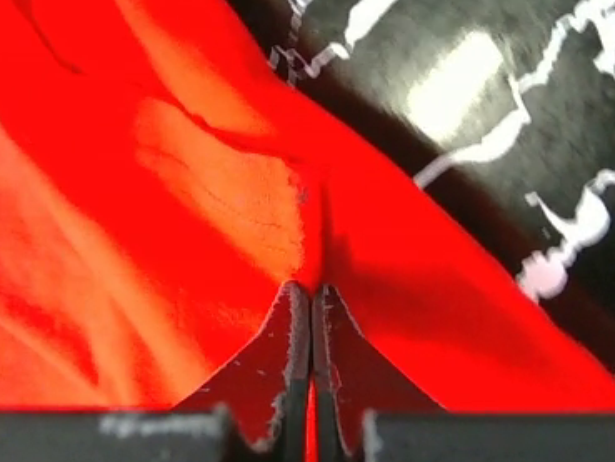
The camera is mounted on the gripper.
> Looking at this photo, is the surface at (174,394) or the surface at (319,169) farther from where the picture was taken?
the surface at (174,394)
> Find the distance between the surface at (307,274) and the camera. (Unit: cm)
14.9cm
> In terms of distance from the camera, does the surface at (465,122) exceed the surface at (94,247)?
no
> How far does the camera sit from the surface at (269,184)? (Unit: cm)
15.0cm
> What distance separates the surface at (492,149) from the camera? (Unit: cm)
14.2cm
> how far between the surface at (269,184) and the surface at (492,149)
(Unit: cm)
5.1cm
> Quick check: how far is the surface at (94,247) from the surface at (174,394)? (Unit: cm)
4.8cm
